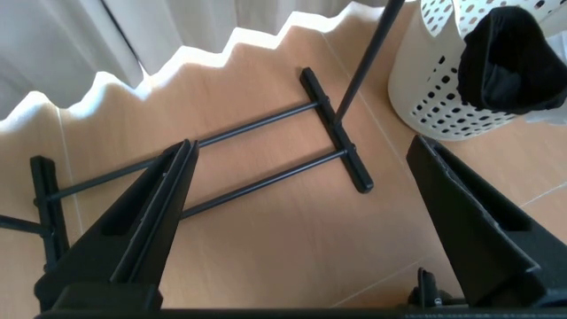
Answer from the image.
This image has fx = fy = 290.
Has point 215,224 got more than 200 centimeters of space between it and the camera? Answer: No.
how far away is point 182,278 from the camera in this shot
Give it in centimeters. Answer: About 68.5 centimeters from the camera.
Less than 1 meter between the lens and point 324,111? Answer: Yes.
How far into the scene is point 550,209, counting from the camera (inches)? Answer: 31.0 inches, roughly.
